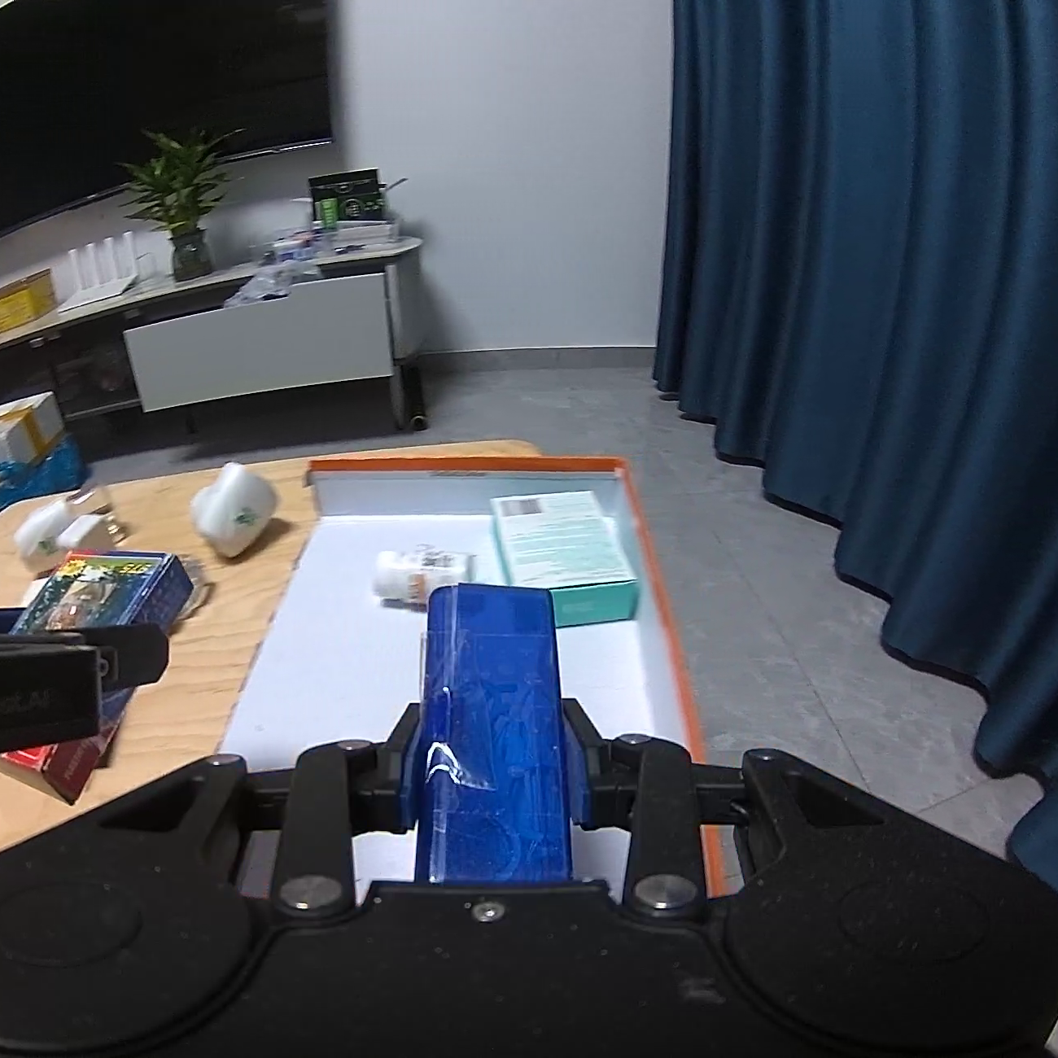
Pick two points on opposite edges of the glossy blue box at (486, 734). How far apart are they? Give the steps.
Real size ≈ 2.7 cm
Endpoints: (421, 734), (564, 734)
Apparent size = 564 − 421 = 143 px
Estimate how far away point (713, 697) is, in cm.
74.5
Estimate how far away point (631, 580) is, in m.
0.316
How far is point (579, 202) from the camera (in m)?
1.354
